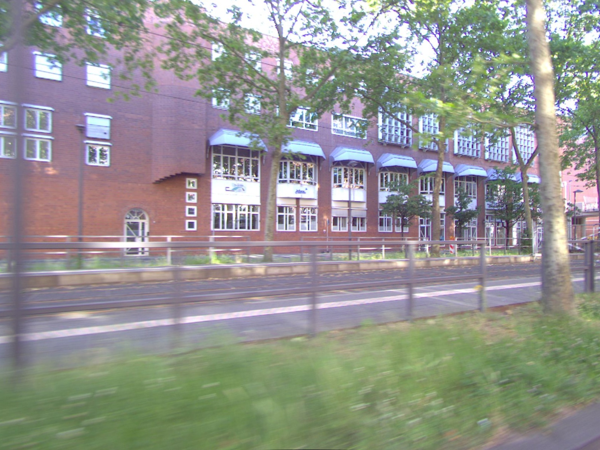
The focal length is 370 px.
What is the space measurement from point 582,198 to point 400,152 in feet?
133

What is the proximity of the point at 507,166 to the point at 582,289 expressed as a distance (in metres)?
37.7

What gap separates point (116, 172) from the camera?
25.7 metres

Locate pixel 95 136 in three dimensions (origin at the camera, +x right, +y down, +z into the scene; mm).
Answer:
(-13667, -5684, 25232)

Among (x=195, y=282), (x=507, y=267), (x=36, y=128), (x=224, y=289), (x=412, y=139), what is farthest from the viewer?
(x=36, y=128)

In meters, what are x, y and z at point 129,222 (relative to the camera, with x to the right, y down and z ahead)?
(-14.16, -0.23, 31.20)

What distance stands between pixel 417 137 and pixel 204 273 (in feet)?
26.1

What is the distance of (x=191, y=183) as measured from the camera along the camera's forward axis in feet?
98.2

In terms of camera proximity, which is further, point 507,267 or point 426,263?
point 426,263

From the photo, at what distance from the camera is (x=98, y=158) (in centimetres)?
2961

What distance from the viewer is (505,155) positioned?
4588 centimetres

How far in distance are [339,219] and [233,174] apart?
1069 centimetres

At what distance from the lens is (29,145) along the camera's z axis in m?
28.8

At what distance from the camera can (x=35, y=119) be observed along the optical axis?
77.9 ft

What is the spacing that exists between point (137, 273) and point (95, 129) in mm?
18335

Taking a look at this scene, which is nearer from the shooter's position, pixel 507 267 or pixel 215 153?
pixel 507 267

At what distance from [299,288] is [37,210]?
866 inches

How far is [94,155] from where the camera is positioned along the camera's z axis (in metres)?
25.2

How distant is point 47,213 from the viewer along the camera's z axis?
78.5ft

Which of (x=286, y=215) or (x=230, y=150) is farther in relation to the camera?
(x=230, y=150)

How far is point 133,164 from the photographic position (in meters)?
26.3

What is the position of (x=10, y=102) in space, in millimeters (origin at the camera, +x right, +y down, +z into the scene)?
(-2051, -831, 2691)

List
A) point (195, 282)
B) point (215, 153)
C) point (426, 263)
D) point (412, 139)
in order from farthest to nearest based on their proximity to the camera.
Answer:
point (215, 153) > point (426, 263) > point (195, 282) > point (412, 139)
